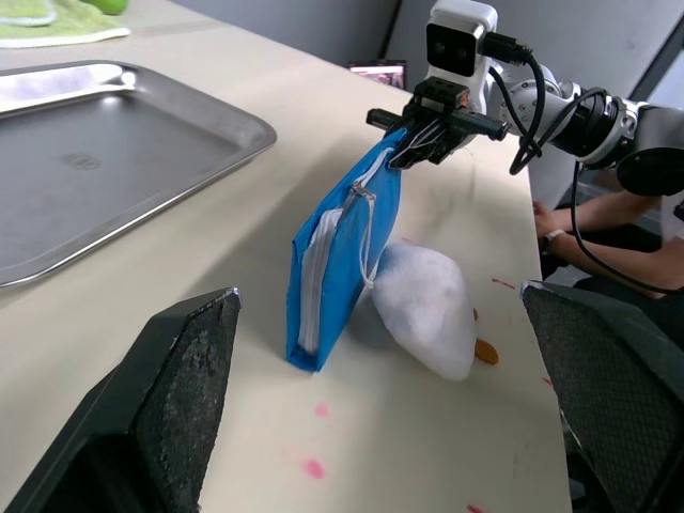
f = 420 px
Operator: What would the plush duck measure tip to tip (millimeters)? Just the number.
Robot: 86
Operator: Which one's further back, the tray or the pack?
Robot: tray
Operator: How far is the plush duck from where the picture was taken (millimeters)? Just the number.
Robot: 227
